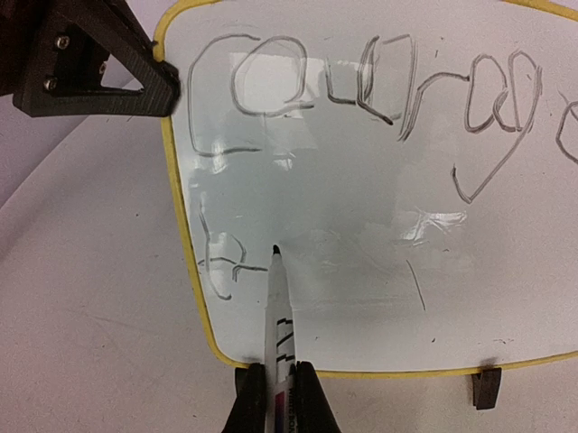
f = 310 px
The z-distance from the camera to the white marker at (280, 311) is 10.7 cm.
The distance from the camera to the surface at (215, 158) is 13.5 cm.
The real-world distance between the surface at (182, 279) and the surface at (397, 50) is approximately 24.0 cm.
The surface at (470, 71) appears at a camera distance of 10.1 cm.
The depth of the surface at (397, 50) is 10.4 cm.
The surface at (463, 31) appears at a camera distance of 9.5 cm.
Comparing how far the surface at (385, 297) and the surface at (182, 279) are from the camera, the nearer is the surface at (385, 297).
